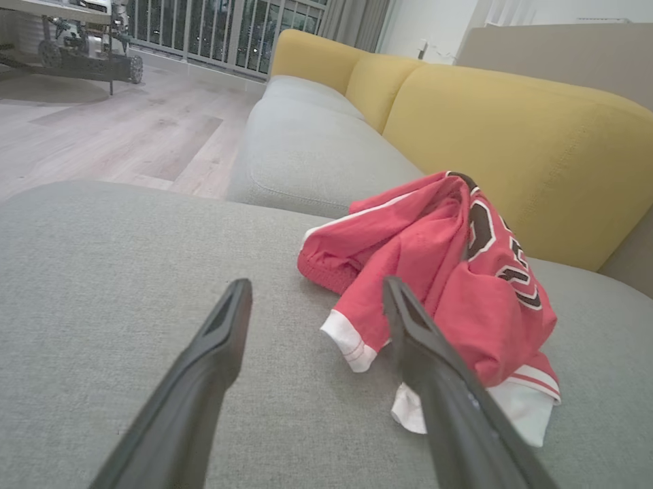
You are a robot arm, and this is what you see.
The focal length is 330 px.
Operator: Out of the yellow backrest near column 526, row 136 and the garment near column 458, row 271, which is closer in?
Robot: The garment
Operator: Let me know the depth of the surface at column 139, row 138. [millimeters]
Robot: 1597 millimeters
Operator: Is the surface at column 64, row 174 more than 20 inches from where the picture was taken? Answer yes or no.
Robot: Yes
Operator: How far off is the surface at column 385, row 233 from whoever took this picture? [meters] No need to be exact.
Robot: 0.28 meters
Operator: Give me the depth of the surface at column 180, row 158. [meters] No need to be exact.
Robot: 1.52 meters
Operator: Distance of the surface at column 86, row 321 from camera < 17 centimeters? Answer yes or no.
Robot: No
